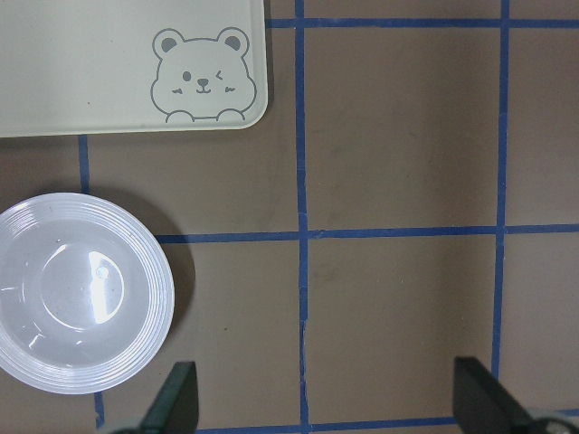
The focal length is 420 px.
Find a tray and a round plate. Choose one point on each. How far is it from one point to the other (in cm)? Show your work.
Tray: pixel (107, 65), depth ≈ 45.6 cm
Round plate: pixel (87, 294), depth ≈ 48.2 cm
Gap in the image plane ≈ 25.6 cm
Depth gap = 48.2 − 45.6 = 2.6 cm
Straight-line distance = √(gap in the image plane² + depth gap²) = √(25.6² + 2.6²) = 25.7 cm
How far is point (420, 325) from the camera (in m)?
0.511
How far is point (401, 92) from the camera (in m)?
0.480
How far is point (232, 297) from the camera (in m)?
0.496
